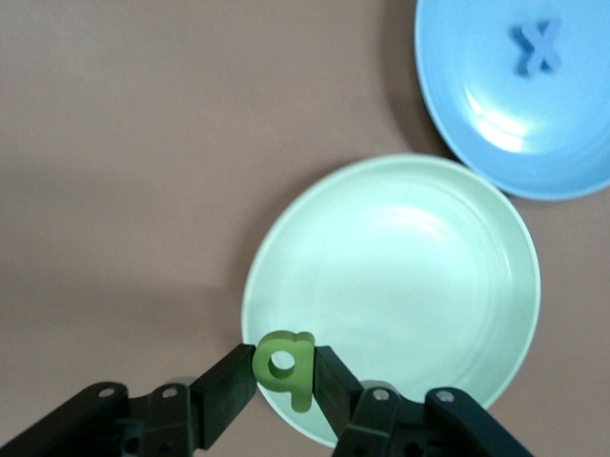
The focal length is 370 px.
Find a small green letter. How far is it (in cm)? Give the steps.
Pixel: (295, 380)
Edges: (253, 369), (313, 372)
Apparent size = √((313 - 253)² + (372 - 369)²) = 60 px
True size ≈ 2.3 cm
Distance from the camera = focal length · true size / apparent size = 370 · 2.3 / 60 = 14.2 cm
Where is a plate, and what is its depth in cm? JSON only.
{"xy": [403, 261], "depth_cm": 24.9}
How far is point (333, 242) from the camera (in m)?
0.237
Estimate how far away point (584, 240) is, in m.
0.277
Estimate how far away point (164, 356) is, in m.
0.239
